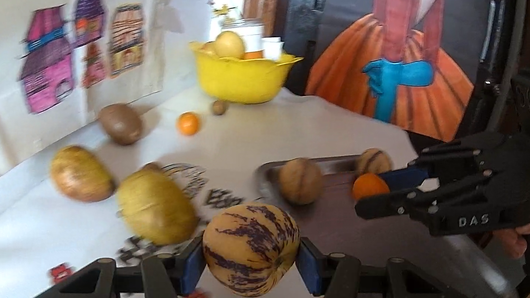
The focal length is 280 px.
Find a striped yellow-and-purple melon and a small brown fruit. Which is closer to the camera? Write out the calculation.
Striped yellow-and-purple melon: at (251, 243), depth ~ 12.1 cm
Small brown fruit: at (300, 177), depth ~ 27.2 cm
Compare the depths: 12.1 < 27.2
Closer to the camera: striped yellow-and-purple melon
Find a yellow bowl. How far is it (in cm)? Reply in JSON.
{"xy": [234, 80], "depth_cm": 46.0}
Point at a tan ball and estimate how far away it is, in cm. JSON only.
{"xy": [374, 160], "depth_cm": 31.8}
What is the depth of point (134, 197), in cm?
19.1
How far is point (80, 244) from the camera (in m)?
0.20
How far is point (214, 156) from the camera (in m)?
0.35
